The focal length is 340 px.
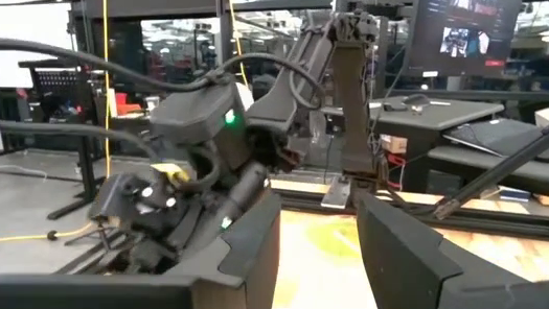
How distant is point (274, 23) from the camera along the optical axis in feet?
11.34

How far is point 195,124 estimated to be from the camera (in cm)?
25.6

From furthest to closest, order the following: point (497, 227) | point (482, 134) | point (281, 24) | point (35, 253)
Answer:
point (281, 24)
point (35, 253)
point (482, 134)
point (497, 227)

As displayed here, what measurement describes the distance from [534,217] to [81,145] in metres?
2.81

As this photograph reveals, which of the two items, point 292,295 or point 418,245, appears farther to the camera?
point 292,295

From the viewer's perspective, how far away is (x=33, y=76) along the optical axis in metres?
2.23

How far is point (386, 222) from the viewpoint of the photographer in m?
0.08

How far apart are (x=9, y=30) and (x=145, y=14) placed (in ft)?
4.96

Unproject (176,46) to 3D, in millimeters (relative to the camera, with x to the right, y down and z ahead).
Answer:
(-1041, -1150, 3602)

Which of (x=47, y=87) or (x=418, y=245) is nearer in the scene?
(x=418, y=245)

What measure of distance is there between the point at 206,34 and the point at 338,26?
132.47 inches

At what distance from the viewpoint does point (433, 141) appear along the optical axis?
0.96m

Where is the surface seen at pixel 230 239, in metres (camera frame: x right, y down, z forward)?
(-0.009, 0.018, 0.074)

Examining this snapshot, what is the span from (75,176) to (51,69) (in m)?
1.55

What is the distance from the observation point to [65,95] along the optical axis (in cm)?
220.1

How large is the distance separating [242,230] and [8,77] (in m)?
4.77

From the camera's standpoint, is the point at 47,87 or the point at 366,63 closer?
the point at 366,63

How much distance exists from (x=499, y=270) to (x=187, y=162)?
243 mm

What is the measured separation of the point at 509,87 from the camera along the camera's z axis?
10.586ft

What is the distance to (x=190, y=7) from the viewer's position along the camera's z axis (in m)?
3.37

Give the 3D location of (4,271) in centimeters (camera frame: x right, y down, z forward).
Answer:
(-151.5, 66.0, 195.0)

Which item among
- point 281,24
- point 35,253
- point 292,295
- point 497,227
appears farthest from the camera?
point 281,24

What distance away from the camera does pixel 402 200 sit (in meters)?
0.71
